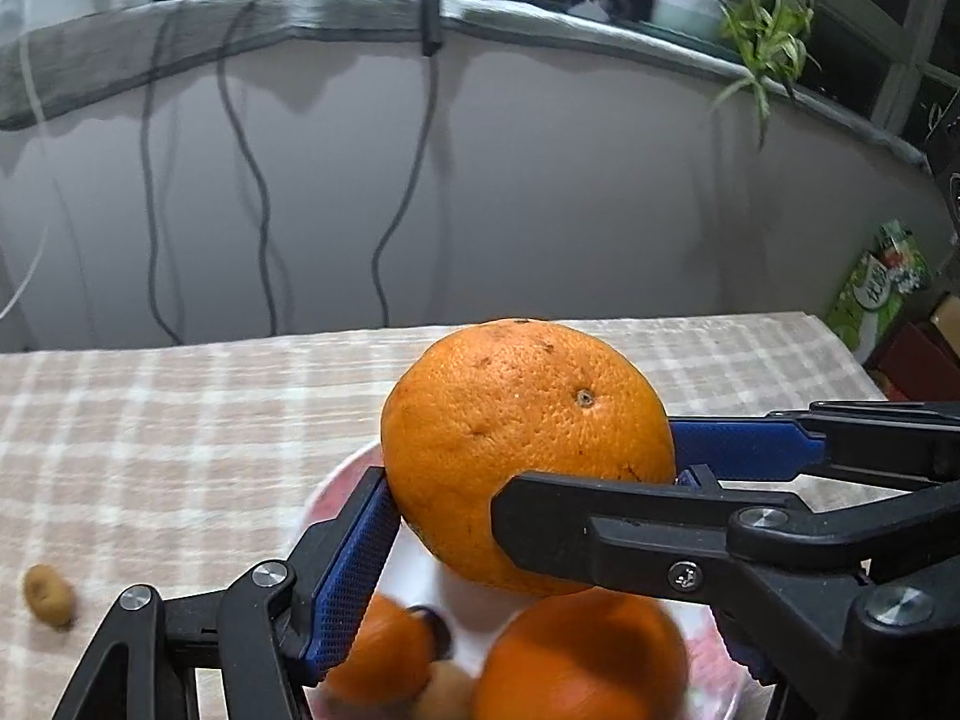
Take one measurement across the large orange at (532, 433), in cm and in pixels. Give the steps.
Actual size ≈ 6.2 cm
Edges: (432, 551), (608, 345)
Size in the image = √((608 − 432)² + (551 − 345)²) = 271 px
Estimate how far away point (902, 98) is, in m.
1.42
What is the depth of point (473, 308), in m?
0.55
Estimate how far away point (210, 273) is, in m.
0.40
